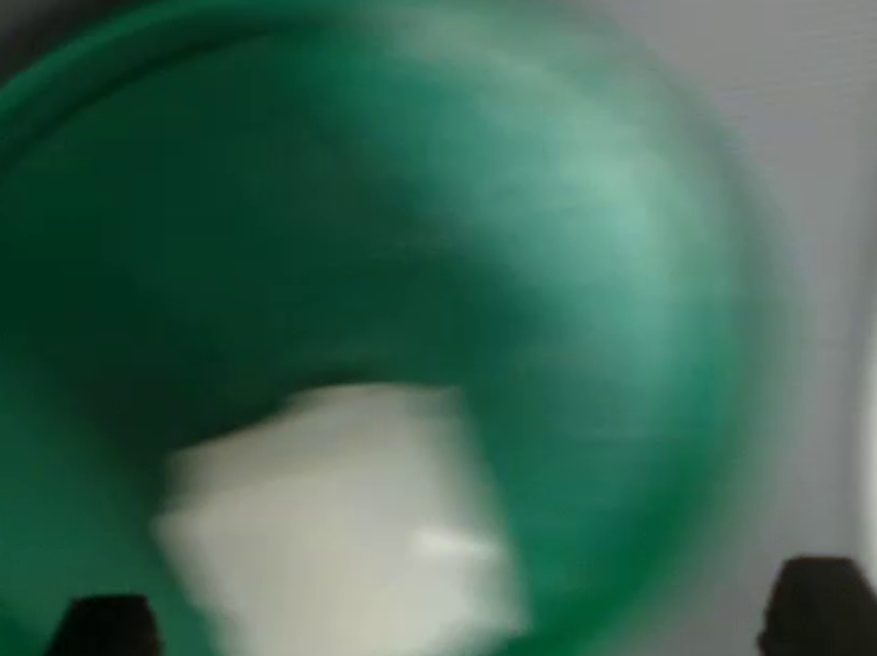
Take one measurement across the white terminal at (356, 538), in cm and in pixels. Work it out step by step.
Actual span: about 3.3 cm
Opposite edges: (194, 596), (485, 493)
Apparent span = sqrt((485 - 194)^2 + (596 - 493)^2) = 309 px
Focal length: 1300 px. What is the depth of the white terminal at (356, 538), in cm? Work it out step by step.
Depth = focal length * actual span / apparent span = 1300 * 3.3 / 309 = 13.9 cm
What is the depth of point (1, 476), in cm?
13.1
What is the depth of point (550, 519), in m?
0.140
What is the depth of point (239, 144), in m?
0.121
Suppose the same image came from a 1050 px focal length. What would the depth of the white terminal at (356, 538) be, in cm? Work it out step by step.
Depth = focal length * actual span / apparent span = 1050 * 3.3 / 309 = 11.2 cm
